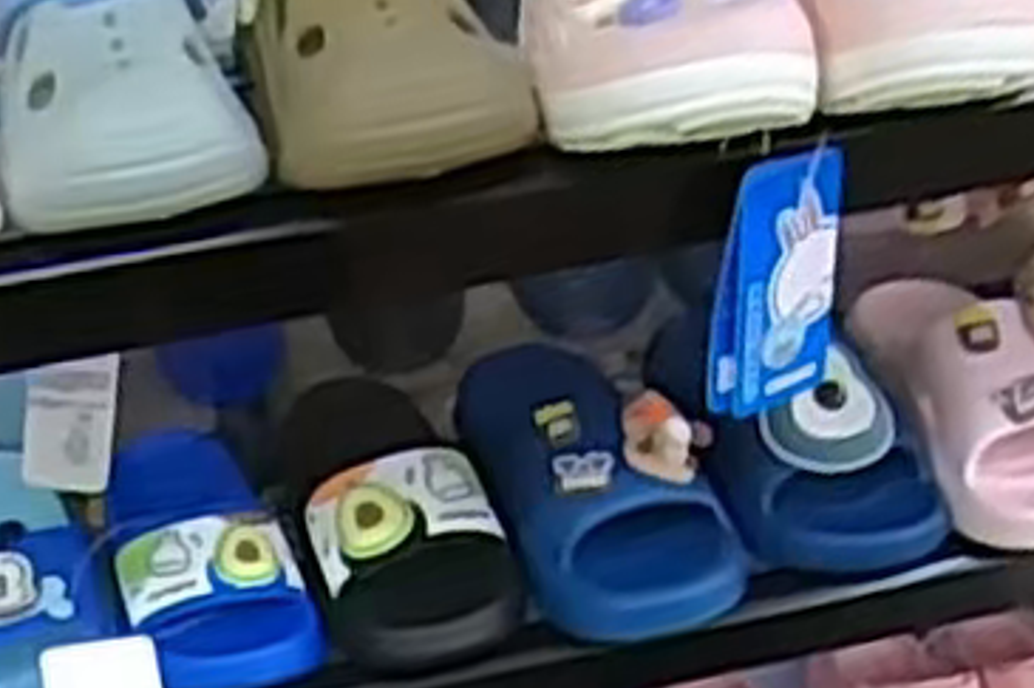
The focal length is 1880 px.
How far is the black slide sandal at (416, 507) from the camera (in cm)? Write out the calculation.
Edge pixels: (343, 376), (449, 664)
Actual span ≈ 14.2 cm
Span in pixels = √((449 − 343)² + (664 − 376)²) = 307 px
Depth = focal length × actual span / span in pixels = 1880 × 14.2 / 307 = 87.0 cm
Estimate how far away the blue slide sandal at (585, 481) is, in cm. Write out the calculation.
Edge pixels: (533, 342), (668, 636)
Actual span ≈ 14.7 cm
Span in pixels = √((668 − 533)² + (636 − 342)²) = 324 px
Depth = focal length × actual span / span in pixels = 1880 × 14.7 / 324 = 85.3 cm
